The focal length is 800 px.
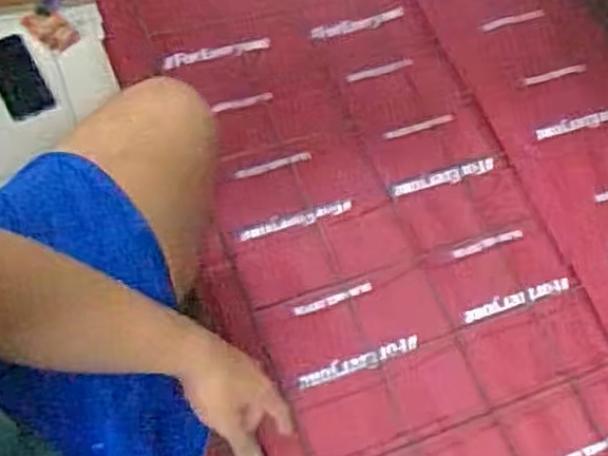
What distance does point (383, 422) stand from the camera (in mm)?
889

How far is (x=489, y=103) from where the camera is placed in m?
1.096

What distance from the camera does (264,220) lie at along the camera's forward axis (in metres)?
0.974

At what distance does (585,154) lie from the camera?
3.457 feet

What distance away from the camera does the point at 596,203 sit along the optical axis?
1024mm

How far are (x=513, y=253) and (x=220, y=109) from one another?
0.414 meters

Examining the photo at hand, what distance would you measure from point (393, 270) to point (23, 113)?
758 mm

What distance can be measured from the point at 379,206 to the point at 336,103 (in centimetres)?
16.5

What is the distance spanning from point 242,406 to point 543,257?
478 mm

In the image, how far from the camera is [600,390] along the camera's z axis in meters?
0.917

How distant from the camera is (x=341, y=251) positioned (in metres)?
0.972

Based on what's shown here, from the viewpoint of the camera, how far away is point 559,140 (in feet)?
3.487

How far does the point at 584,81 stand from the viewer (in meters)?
1.103

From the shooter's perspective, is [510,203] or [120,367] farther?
[510,203]

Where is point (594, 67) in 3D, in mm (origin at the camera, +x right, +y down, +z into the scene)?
(409, -226, 1111)

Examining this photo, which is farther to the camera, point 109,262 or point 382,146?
point 382,146

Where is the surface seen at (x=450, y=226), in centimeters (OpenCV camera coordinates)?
(18.5, -0.2, 101.1)

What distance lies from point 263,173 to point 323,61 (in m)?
0.205

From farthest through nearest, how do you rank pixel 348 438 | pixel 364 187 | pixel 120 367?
pixel 364 187 > pixel 348 438 > pixel 120 367

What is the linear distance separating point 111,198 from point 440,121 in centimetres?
55.5

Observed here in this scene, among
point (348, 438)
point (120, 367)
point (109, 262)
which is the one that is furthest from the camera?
point (348, 438)

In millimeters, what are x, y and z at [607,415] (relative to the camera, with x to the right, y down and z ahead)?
(349, 216, 908)
